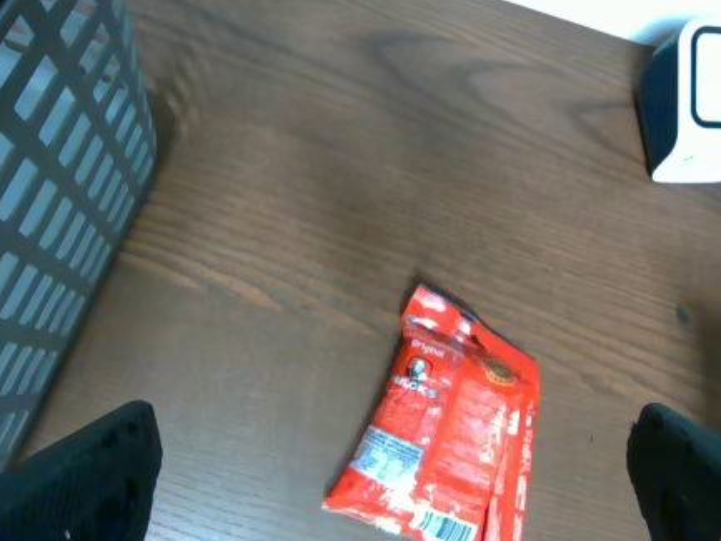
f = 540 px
How far forward is the grey basket located at column 7, row 142, measured from the fingertips along where the gripper points? Answer in a sentence.
The along-axis distance from the fingertips to the grey basket located at column 7, row 142 works out to 133 mm.
Before approaching the red snack packet located at column 437, row 476, how far must I move horizontally and vertically to be lined up? Answer in a sentence.
Depth aside, aligning with the red snack packet located at column 437, row 476 needs a move of 32 mm right and 229 mm down.
Move the jaws to point at the grey basket located at column 7, row 142: how far each way? Answer in a sentence.
Relative to where the gripper currently aims, the grey basket located at column 7, row 142 lies 148 mm left and 15 mm up.
how far ahead along the gripper direction is the red snack packet located at column 437, row 476
Answer in a sentence.
The forward distance from the fingertips along the gripper's pointing direction to the red snack packet located at column 437, row 476 is 185 mm.
